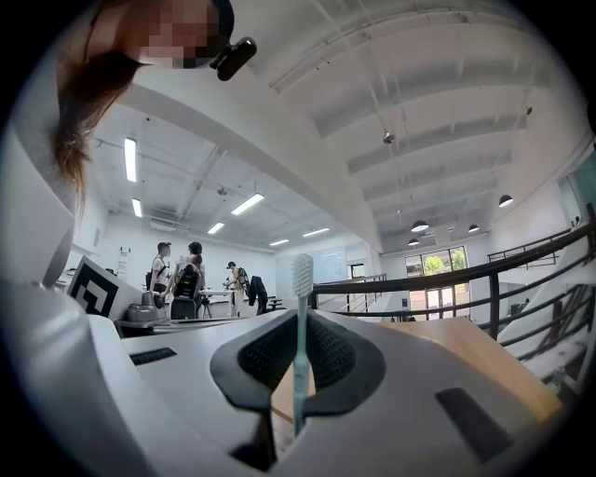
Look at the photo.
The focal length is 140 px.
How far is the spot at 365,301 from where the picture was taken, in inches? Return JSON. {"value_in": 127.6}
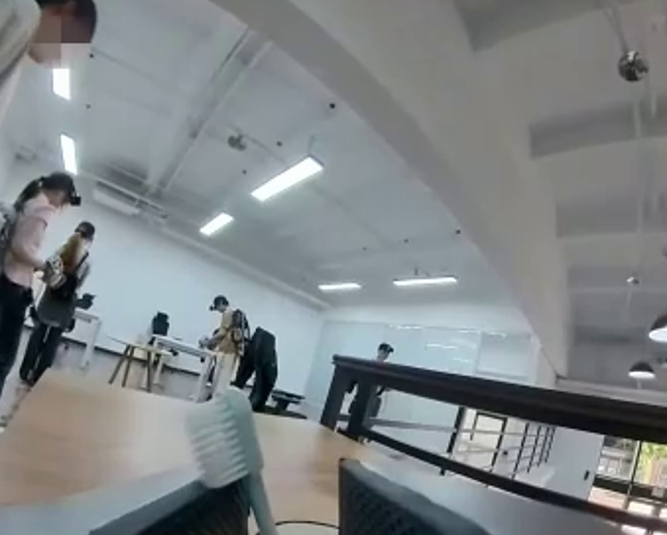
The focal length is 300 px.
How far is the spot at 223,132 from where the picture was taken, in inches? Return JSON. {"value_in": 160.9}
